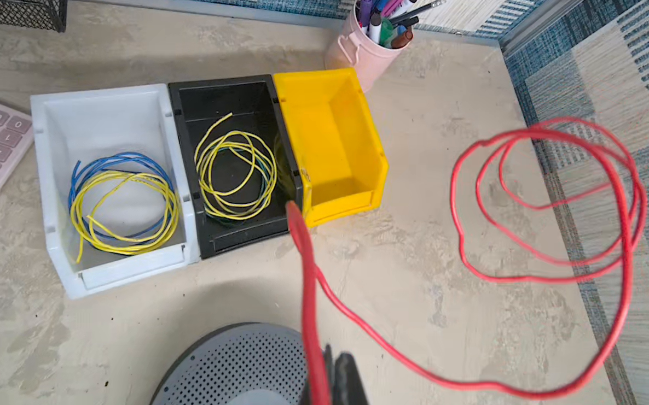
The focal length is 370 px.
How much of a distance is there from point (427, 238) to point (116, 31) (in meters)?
0.513

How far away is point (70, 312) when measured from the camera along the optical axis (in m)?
0.394

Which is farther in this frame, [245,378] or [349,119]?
[349,119]

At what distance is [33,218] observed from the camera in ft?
1.313

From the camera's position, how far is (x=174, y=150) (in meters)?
0.388

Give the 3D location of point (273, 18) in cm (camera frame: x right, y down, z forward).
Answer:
(-8.2, -28.0, 57.6)

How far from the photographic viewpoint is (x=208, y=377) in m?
0.364

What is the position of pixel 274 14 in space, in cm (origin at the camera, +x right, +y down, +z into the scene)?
(-8.1, -28.9, 57.9)

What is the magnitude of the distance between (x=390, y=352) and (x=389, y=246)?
13.3 centimetres

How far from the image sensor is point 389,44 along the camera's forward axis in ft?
1.638

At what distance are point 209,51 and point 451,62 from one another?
44.9 centimetres

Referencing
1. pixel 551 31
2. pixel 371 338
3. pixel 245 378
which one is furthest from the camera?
pixel 551 31

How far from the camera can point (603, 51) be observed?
62.5cm

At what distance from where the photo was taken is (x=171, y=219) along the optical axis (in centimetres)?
42.1

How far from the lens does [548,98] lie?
73.6 centimetres

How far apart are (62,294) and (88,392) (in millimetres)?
94

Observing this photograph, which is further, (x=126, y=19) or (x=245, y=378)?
(x=126, y=19)

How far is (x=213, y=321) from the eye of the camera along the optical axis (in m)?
0.438

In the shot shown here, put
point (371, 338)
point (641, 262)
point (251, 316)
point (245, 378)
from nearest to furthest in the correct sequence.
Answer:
1. point (245, 378)
2. point (251, 316)
3. point (371, 338)
4. point (641, 262)

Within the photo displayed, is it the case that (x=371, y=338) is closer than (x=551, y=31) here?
Yes

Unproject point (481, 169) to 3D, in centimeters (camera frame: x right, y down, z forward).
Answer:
(28.1, -5.8, 64.6)

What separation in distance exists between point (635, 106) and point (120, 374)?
2.693 feet

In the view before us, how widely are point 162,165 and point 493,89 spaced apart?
62.1 centimetres
